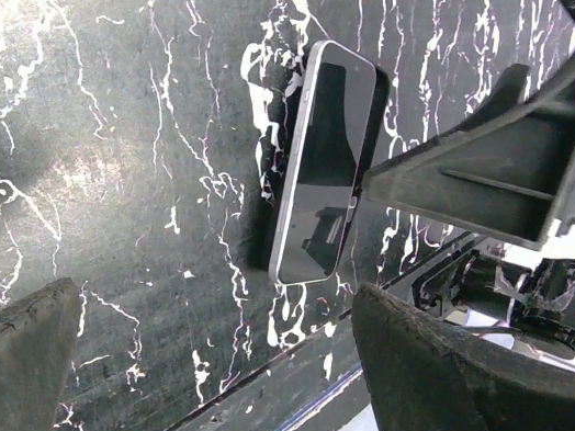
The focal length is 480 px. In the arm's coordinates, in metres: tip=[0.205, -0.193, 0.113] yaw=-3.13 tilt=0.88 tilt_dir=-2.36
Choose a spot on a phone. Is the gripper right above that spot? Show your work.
Phone: pixel (324, 162)
Where the gripper would land: (78, 221)
Gap right in the picture ≈ 0.149 m
Gap up in the picture ≈ 0.015 m
Picture right, in the arm's axes = (cos(yaw), sin(yaw)) = (cos(-3.13), sin(-3.13)) = (-1.000, -0.012)
Picture up, in the arm's axes = (-sin(yaw), cos(yaw)) = (0.012, -1.000)
Move = gap right * picture right + gap up * picture up = 0.149 * (-1.000, -0.012) + 0.015 * (0.012, -1.000) = (-0.149, -0.017) m
Goal = tip + move = (0.205, -0.193) + (-0.149, -0.017) = (0.056, -0.210) m
Distance to move = sqrt((-0.149)^2 + (-0.017)^2) = 0.150 m
Lined up (within 0.02 m)? 0.150 >= 0.02, so no
